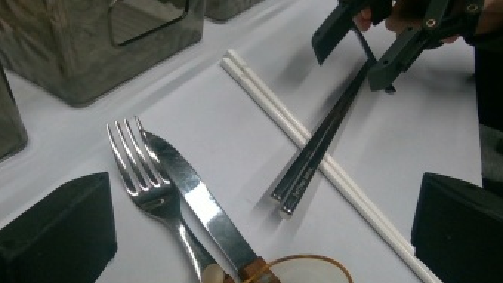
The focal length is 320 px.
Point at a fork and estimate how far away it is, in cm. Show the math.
Pixel: (151, 190)
Opposite edges: (141, 208), (176, 189)
Span in the image = √((176 − 141)² + (208 − 189)²) = 40 px
Real span ≈ 2.1 cm
Depth = focal length × real span / span in the image = 320 × 2.1 / 40 = 16.8 cm
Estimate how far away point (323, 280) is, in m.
0.157
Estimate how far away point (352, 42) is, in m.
0.362
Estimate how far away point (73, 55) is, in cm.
18.9
